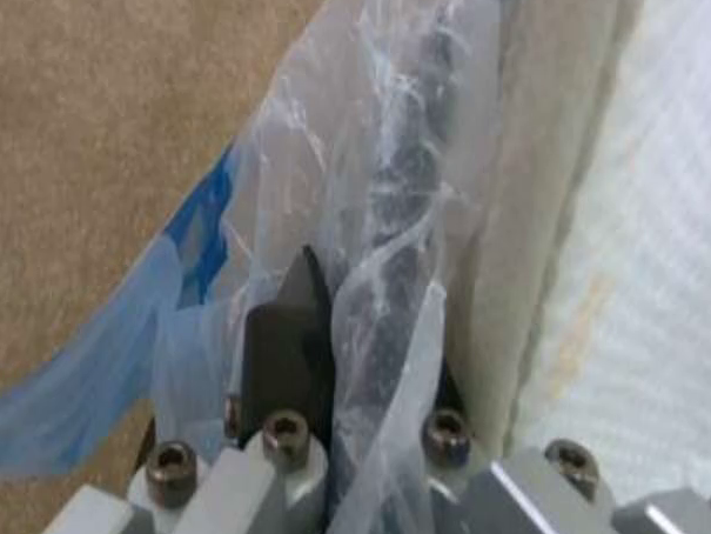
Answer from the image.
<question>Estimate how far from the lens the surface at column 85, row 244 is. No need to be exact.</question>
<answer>About 14 in</answer>
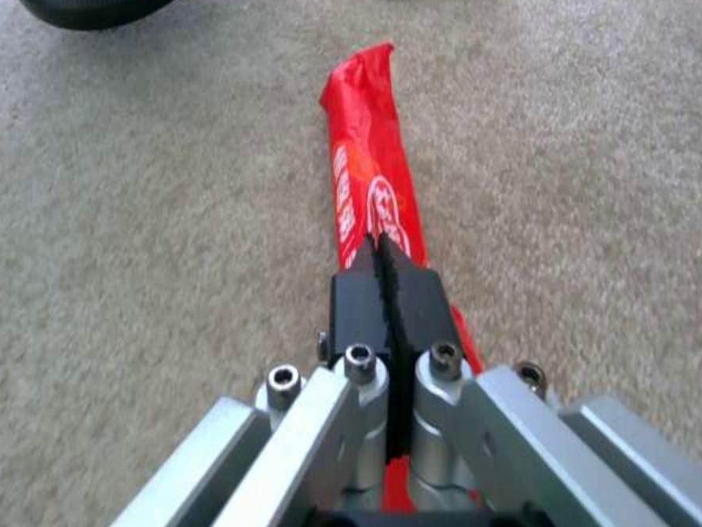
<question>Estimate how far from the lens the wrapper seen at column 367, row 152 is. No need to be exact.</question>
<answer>About 8 in</answer>
